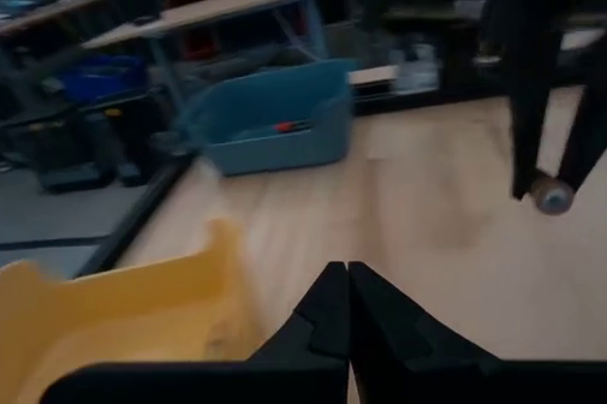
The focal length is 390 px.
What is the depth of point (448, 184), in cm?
37.1
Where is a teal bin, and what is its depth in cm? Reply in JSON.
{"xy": [236, 114], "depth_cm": 55.1}
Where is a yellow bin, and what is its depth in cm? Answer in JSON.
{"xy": [160, 312], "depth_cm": 31.9}
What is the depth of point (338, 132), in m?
0.433
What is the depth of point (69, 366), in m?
0.298
